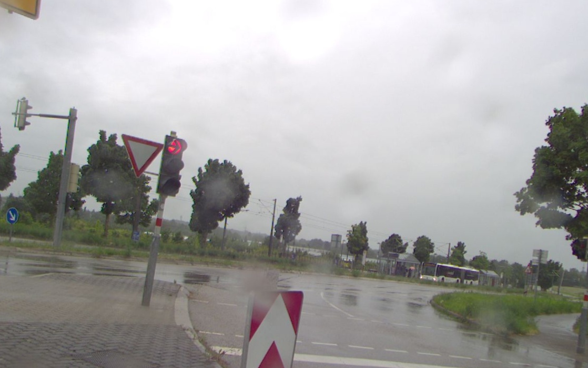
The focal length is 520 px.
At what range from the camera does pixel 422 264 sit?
77132mm

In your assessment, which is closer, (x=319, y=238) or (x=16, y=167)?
(x=319, y=238)

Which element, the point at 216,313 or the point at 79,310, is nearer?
the point at 79,310

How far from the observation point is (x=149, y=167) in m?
10.3

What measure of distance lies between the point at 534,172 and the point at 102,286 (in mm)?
15650

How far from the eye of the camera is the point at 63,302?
9.07 metres

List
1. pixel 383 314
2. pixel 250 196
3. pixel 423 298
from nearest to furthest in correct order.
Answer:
1. pixel 383 314
2. pixel 423 298
3. pixel 250 196

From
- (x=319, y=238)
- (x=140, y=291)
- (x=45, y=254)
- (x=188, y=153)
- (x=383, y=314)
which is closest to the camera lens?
(x=319, y=238)

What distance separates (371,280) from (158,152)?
94.8 ft

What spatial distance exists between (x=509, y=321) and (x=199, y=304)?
381 inches

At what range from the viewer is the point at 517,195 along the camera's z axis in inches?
842

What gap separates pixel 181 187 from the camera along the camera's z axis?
10.2m

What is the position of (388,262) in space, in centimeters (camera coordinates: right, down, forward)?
(1429, 1139, 7705)

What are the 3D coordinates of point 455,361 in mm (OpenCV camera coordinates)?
(2952, 3110, 9151)

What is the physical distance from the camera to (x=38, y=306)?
8.30 metres

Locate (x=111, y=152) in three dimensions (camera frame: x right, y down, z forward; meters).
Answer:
(-14.90, -2.34, 43.18)

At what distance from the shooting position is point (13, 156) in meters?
39.4

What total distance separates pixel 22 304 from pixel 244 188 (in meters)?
42.9

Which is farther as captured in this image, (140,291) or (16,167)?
(16,167)

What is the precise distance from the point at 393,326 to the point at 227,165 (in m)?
39.0

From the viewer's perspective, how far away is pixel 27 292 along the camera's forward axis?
31.6ft

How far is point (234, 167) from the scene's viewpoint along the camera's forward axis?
52.2 metres

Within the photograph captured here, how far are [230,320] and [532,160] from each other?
14.9 meters
